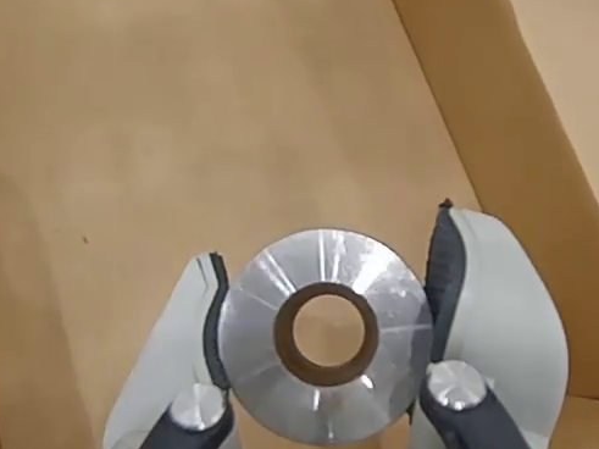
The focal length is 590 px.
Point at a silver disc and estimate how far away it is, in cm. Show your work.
Position in the image: (299, 399)
Edges: (325, 228), (325, 444)
Size in the image = 444 - 228 = 216 px
Real size: about 4.1 cm
Depth = focal length * real size / size in the image = 590 * 4.1 / 216 = 11.2 cm
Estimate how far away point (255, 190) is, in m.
0.232
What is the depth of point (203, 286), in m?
0.112
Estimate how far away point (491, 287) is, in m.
0.104
